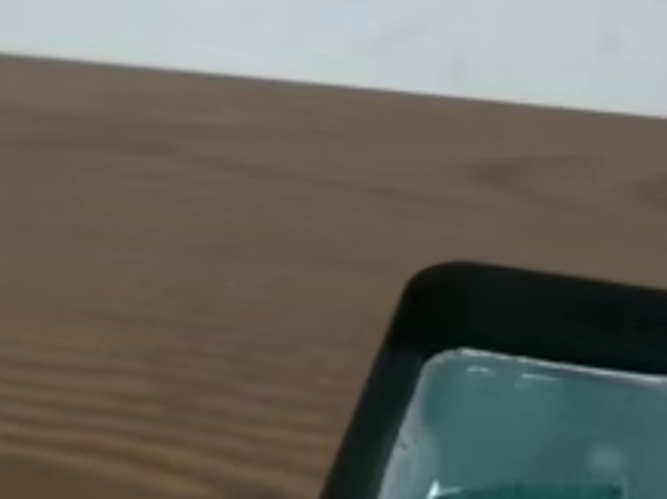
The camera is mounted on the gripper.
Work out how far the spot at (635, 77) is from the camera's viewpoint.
57.7 centimetres
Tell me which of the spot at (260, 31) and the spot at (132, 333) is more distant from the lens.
the spot at (260, 31)
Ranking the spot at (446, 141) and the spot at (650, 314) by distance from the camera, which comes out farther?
the spot at (446, 141)
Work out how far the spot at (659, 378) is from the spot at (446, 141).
23.0 centimetres
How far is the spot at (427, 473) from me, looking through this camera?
33.1 centimetres
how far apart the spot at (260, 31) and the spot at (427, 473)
36.3 centimetres
